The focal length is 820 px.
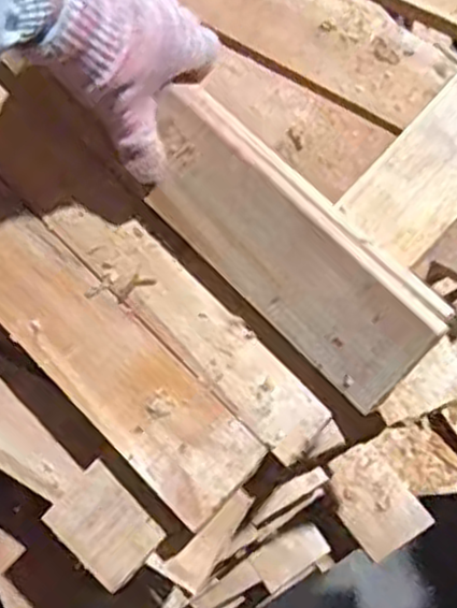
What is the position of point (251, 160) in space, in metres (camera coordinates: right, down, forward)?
(0.014, -0.091, 0.527)

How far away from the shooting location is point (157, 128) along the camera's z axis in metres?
0.55

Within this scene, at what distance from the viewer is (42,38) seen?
1.534ft

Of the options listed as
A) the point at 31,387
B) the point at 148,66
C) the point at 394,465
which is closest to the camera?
the point at 148,66

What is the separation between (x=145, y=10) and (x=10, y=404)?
29.0 centimetres

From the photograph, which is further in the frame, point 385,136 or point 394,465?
point 394,465

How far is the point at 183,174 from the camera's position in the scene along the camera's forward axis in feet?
1.80

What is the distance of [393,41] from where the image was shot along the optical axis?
644 millimetres

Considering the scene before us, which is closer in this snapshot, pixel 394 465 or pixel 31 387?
pixel 31 387

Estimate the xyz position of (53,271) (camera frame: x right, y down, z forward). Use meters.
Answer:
(-0.126, -0.023, 0.585)

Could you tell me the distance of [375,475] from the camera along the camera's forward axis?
798 mm

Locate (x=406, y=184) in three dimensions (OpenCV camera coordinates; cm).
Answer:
(12.6, -8.4, 58.5)

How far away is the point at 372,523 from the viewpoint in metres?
0.78

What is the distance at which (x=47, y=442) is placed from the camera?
581mm

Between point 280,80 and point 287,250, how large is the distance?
0.19 meters

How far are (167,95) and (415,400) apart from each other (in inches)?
11.48

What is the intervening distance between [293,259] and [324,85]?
0.643ft

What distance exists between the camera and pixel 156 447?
53.5 cm

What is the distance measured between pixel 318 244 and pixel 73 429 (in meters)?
0.21

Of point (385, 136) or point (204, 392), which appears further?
point (385, 136)

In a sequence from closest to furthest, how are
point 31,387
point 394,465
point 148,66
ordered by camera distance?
1. point 148,66
2. point 31,387
3. point 394,465

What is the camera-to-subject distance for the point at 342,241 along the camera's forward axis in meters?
0.51

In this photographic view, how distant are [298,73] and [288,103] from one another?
0.097 ft
